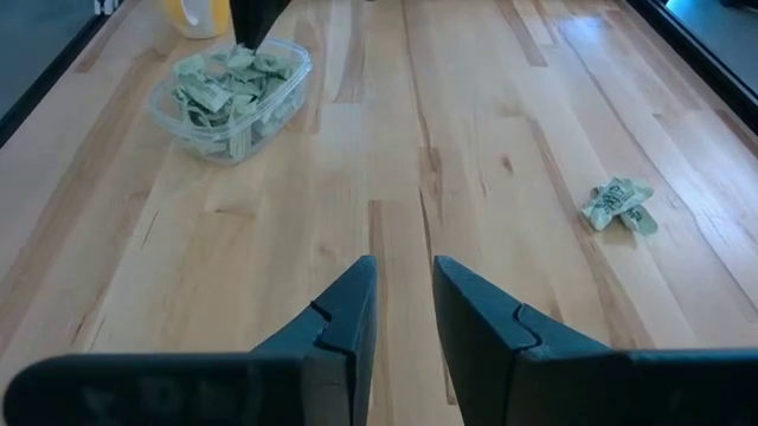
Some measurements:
Before the grasp: does the green-white paper packet seen at (x=622, y=194) fit within a 0.047 m grip aperture?
[A] Yes
[B] No
[A]
the depth at the green-white paper packet seen at (x=622, y=194)?
[A] 0.162 m
[B] 0.312 m
[B]
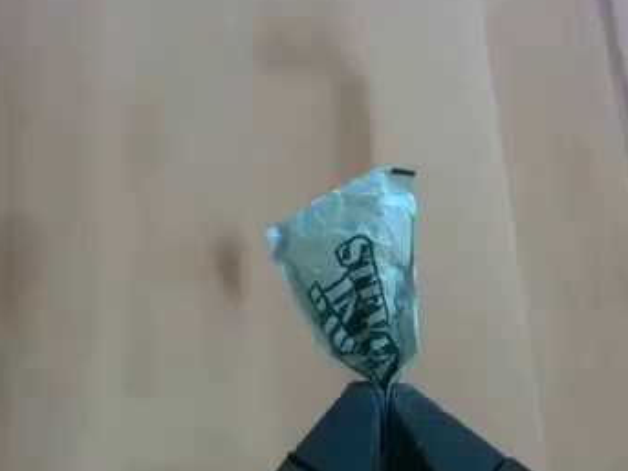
the depth at the green-white paper packet seen at (x=343, y=244)?
[A] 0.063 m
[B] 0.106 m
[C] 0.180 m
[D] 0.304 m
[B]
